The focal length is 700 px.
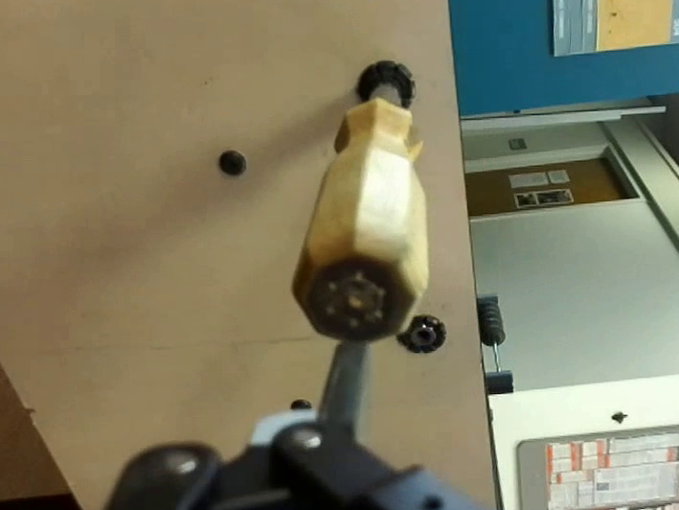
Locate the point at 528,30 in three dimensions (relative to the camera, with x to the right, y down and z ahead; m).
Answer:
(0.517, -0.615, 1.905)

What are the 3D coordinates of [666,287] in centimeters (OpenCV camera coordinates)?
(165.2, 15.9, 339.0)

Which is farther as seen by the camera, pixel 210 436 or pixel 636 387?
pixel 636 387

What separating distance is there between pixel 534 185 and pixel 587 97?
2.59 meters

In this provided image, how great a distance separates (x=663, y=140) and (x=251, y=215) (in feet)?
16.79

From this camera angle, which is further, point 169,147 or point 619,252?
point 619,252

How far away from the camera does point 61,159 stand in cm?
37.4

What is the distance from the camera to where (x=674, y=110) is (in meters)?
4.61

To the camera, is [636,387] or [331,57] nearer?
[331,57]

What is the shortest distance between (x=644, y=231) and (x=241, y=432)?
12.522 ft

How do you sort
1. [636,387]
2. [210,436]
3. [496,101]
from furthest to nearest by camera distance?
[636,387]
[496,101]
[210,436]

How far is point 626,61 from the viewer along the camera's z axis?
1.93 m

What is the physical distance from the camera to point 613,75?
195.0 cm

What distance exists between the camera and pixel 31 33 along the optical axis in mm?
344

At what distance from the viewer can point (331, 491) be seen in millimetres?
98

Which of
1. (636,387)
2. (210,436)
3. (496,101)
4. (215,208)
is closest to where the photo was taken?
(215,208)

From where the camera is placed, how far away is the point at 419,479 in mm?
95

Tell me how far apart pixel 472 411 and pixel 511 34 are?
166.6 cm

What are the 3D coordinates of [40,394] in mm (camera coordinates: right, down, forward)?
(-184, 88, 462)

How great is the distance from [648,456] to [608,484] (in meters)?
0.24

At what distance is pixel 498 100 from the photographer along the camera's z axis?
6.551 feet

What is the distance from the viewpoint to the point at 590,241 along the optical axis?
385.2 cm

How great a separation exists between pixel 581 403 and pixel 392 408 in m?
2.75
